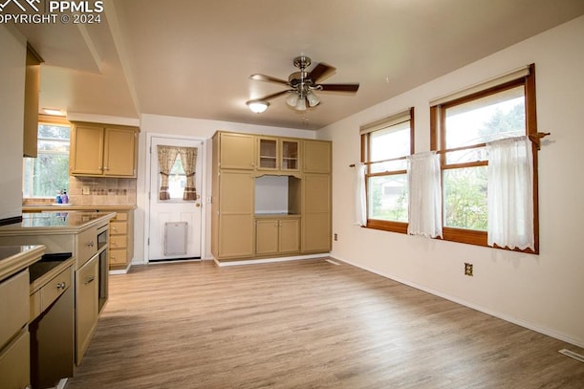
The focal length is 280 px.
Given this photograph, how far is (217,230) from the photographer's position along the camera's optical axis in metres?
4.49

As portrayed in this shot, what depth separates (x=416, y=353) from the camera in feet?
6.64

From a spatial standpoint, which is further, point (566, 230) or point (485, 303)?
point (485, 303)

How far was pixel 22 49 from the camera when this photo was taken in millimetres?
1965

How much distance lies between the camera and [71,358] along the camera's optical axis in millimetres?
1574

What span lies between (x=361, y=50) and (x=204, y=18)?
1.44m

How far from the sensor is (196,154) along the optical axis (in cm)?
500

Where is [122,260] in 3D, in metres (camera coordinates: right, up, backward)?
(-2.46, -0.96, -4.00)

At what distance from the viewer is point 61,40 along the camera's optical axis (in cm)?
204

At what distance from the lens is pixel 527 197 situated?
240 centimetres

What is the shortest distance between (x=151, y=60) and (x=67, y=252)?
2148 millimetres

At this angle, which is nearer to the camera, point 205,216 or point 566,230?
point 566,230

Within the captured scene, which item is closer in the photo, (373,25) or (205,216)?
(373,25)

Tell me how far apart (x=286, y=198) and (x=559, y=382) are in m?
4.36

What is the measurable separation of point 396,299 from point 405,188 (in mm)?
1504

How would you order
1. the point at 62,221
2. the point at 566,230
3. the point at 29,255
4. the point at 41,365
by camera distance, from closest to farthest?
the point at 29,255 < the point at 41,365 < the point at 62,221 < the point at 566,230

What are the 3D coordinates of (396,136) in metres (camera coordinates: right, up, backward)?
(1.48, 0.83, -3.96)

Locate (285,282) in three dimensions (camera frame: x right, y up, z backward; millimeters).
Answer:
(-89, -1165, -3671)

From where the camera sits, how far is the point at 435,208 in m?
3.20

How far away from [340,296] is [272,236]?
1.92 metres

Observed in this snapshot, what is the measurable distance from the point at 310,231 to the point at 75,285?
3.83 m

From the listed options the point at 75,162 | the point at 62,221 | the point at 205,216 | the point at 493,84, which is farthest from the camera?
the point at 205,216

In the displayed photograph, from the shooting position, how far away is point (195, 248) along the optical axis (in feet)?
16.3
